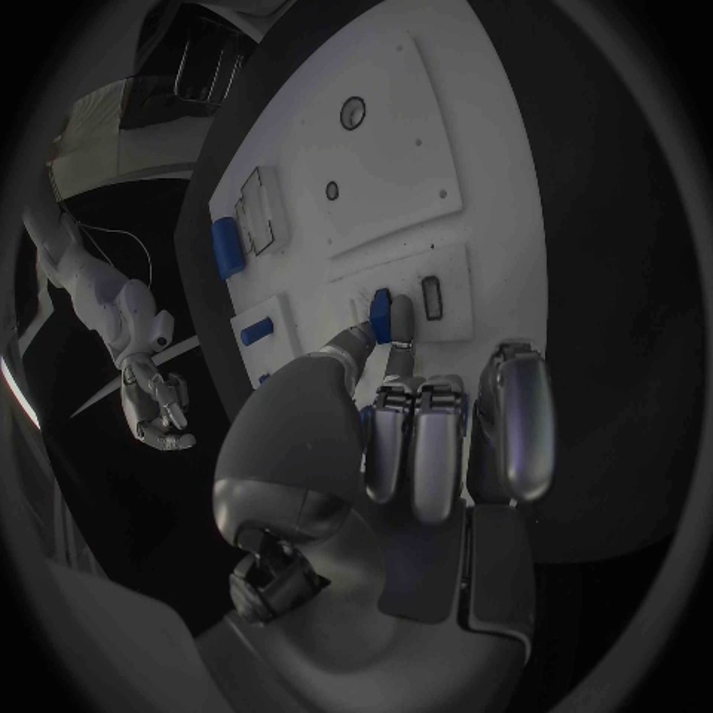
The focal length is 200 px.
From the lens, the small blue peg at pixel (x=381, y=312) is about 0.13 metres away.
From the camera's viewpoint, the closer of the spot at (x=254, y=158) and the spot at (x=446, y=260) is the spot at (x=446, y=260).
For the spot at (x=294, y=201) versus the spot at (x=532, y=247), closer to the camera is the spot at (x=532, y=247).
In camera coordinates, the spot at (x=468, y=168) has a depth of 0.09 metres.
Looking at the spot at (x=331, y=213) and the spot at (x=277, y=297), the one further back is the spot at (x=277, y=297).
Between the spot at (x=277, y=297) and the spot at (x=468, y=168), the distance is 0.20 metres.
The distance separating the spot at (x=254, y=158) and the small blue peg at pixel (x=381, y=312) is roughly 0.21 metres.
